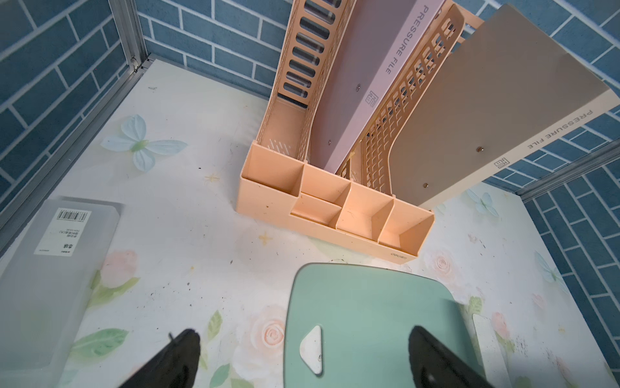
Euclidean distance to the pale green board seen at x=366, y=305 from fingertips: 0.30 m
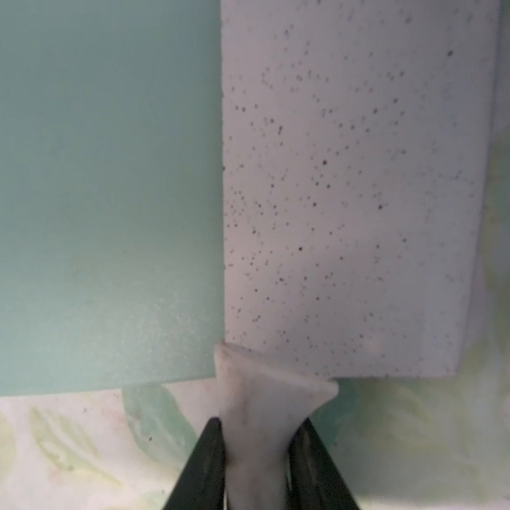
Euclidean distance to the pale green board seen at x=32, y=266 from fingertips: 0.09 m
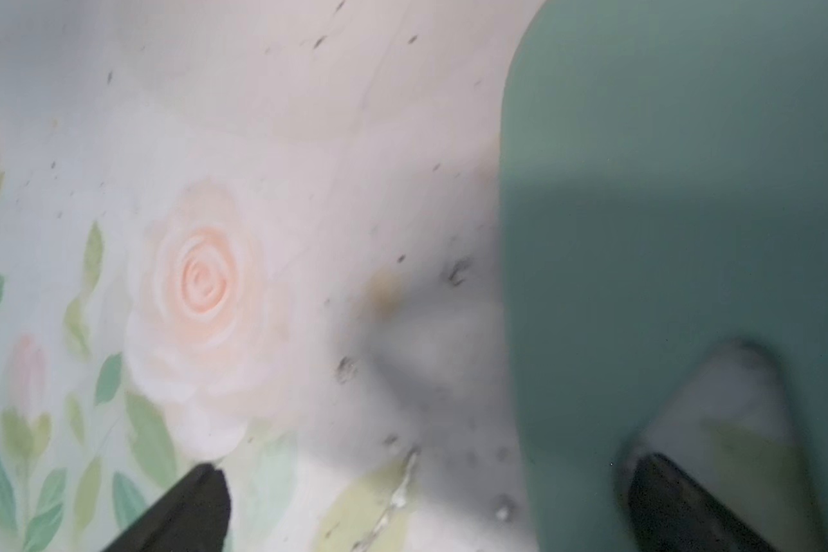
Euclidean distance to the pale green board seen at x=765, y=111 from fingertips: 0.10 m
